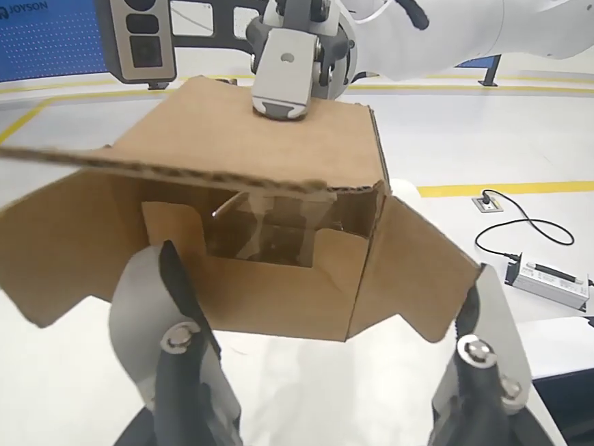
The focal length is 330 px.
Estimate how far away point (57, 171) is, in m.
1.707
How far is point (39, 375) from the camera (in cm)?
30.8
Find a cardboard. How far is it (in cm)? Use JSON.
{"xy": [301, 176], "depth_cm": 9.0}
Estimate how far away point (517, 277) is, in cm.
120.0
